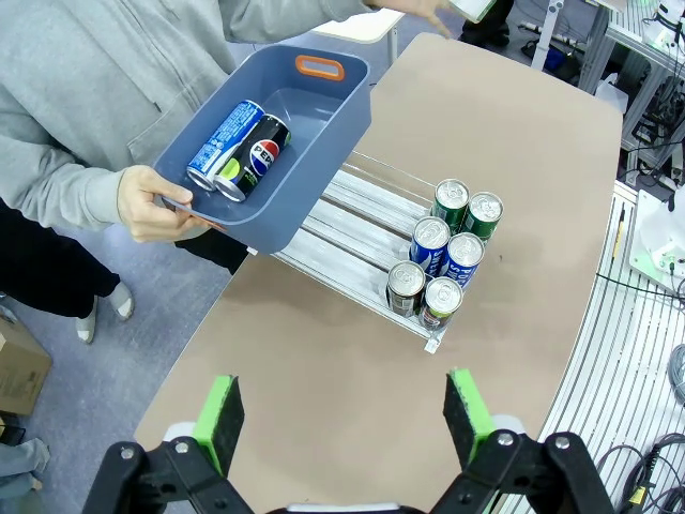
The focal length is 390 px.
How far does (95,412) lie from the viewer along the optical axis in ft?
4.716

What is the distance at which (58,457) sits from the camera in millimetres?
1344

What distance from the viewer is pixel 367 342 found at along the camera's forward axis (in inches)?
24.25

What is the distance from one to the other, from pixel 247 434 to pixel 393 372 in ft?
0.848

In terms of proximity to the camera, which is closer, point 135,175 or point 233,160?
point 135,175

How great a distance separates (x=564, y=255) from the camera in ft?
2.091

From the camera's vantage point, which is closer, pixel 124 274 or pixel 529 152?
pixel 529 152

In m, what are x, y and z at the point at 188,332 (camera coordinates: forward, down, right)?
(1.576, 0.311, -0.676)

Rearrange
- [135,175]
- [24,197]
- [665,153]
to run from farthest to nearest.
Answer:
[665,153] → [24,197] → [135,175]

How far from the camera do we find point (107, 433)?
1.395m

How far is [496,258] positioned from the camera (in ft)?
2.127

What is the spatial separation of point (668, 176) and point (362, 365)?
212.2 centimetres

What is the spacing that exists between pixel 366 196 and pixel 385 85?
1.072 ft

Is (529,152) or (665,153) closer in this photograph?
(529,152)

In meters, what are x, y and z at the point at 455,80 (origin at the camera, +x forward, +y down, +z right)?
(0.834, -0.435, 0.269)

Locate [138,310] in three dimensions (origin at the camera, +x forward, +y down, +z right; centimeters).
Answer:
(163.9, 23.0, -97.0)

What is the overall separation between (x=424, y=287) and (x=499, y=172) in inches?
13.98

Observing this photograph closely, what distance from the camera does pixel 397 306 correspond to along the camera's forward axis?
0.557 m

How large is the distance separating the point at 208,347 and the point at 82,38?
1.757ft

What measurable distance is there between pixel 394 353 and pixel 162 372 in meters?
1.299

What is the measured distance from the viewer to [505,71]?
2.752ft

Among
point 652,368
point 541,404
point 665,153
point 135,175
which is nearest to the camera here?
point 135,175

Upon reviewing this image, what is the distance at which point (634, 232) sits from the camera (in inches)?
29.81
